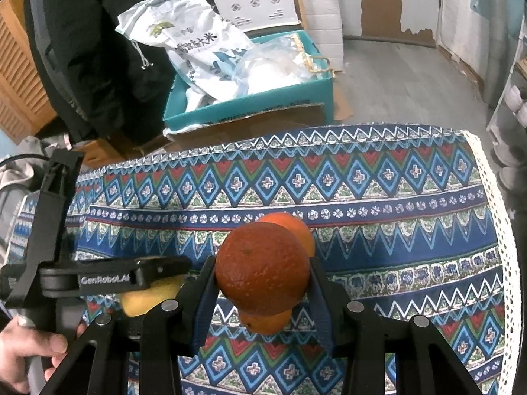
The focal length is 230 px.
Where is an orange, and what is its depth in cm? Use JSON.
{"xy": [262, 267], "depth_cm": 8.8}
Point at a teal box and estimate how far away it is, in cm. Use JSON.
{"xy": [318, 90], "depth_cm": 38.5}
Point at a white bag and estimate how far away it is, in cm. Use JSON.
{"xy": [204, 46], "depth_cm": 41.2}
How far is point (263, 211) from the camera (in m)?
0.262
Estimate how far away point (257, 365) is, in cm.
18.5
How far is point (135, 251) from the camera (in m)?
0.274
